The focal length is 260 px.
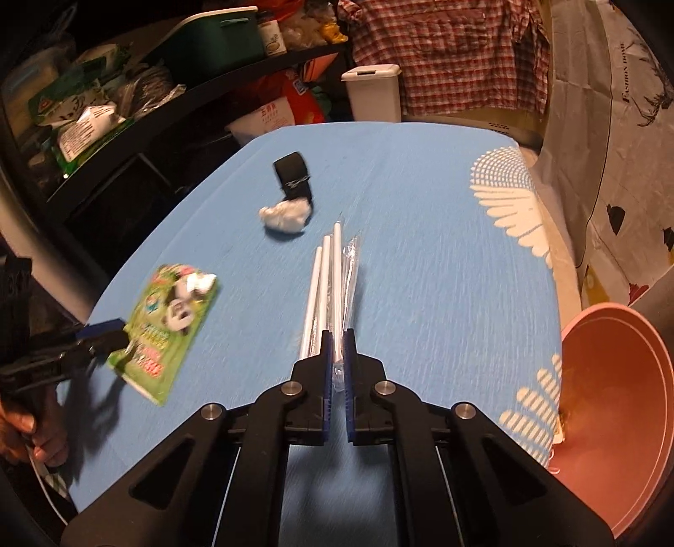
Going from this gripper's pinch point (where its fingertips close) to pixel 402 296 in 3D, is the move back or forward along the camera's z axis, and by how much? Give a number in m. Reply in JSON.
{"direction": "forward", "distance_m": 0.040}

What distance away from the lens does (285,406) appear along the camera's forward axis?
7.0 centimetres

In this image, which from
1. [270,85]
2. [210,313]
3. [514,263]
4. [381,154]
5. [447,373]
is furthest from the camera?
[270,85]

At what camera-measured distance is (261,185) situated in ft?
1.000

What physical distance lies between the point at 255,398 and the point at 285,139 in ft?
1.316

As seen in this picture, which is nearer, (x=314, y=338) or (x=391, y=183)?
(x=314, y=338)

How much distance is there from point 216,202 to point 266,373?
248mm

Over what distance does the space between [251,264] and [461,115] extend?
1.133 m

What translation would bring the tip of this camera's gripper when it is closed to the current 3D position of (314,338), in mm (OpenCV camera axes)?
(-13, -3, 6)

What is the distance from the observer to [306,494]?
0.335 feet

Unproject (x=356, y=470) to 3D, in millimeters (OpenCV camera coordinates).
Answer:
(10, 103, 108)

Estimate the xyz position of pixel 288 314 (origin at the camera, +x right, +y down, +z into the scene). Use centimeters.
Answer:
(-3.4, 2.7, 17.8)

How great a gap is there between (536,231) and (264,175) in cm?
32.5

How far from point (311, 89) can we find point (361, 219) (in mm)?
836

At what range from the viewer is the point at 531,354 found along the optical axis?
0.121 meters

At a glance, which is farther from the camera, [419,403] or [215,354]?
[215,354]

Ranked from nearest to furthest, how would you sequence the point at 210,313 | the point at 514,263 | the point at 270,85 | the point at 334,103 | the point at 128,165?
the point at 514,263
the point at 210,313
the point at 128,165
the point at 270,85
the point at 334,103

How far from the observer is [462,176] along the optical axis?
0.242 metres

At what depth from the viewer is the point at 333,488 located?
10.3cm

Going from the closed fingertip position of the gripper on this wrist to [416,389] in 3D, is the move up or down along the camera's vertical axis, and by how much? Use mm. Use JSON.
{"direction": "down", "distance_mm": 27}

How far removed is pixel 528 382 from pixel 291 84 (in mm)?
887

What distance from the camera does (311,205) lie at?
25.1 centimetres

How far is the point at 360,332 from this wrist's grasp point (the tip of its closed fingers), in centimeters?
3.3

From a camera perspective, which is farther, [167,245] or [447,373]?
[167,245]

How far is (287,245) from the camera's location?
22.3 cm

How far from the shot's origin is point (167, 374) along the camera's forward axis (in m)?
0.160

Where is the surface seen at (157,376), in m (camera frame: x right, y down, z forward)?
(-0.142, 0.080, 0.157)
